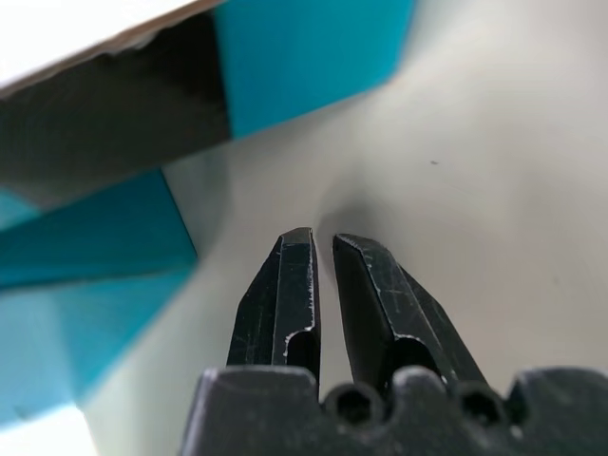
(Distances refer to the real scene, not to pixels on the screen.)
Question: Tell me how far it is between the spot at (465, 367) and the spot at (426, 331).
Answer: 0.3 inches

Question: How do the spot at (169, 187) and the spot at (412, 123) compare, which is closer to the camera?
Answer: the spot at (412, 123)

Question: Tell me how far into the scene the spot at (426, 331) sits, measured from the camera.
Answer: 2.5 inches

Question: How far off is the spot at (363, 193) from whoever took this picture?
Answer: 4.1 inches

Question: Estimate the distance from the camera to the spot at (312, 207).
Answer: 4.4 inches

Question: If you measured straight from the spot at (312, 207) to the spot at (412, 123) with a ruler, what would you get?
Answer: 1.4 inches

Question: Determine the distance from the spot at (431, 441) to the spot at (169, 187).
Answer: 4.6 inches

